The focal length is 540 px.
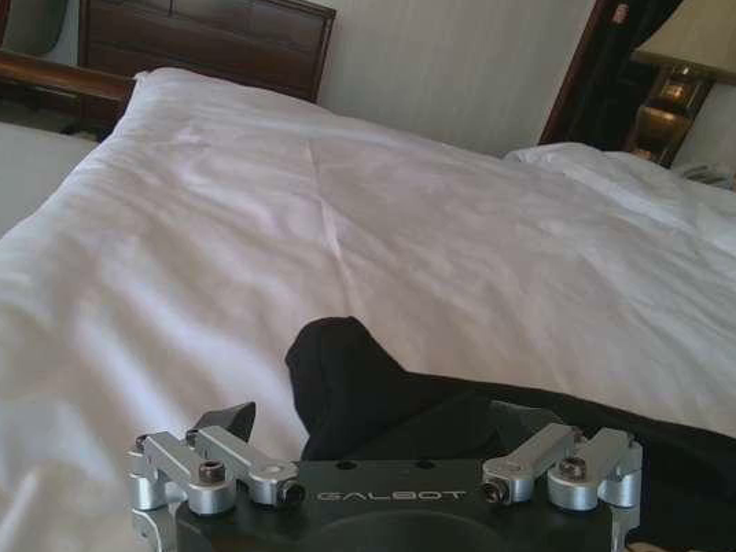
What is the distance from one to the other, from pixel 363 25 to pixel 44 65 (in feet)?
7.376

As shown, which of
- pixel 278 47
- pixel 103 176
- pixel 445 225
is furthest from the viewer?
pixel 278 47

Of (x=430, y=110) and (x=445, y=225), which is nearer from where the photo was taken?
(x=445, y=225)

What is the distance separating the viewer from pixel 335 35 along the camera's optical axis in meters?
3.130

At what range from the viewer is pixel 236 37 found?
261.0cm

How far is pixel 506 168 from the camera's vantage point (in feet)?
4.503

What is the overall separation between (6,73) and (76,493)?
1.316 meters

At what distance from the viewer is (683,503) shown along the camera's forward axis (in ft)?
1.140

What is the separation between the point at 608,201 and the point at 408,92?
2287mm

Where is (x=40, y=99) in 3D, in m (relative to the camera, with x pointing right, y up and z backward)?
(-1.725, 0.931, -2.790)

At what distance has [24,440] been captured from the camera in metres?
0.254

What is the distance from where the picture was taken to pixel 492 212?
880 mm

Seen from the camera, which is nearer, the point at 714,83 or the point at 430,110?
the point at 714,83

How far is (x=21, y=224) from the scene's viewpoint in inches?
18.34

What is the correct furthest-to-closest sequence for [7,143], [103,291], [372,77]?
[372,77]
[7,143]
[103,291]

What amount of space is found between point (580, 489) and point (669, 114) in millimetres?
2570

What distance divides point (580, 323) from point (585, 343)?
1.71 inches

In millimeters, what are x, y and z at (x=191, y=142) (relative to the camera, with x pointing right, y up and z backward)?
(-266, 202, -810)

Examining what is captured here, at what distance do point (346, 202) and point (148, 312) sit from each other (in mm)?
364

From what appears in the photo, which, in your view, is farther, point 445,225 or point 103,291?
point 445,225

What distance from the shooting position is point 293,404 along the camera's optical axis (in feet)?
1.078

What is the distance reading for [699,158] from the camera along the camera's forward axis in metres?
2.398

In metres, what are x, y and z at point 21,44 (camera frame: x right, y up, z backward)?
(-1.565, 1.045, -2.391)
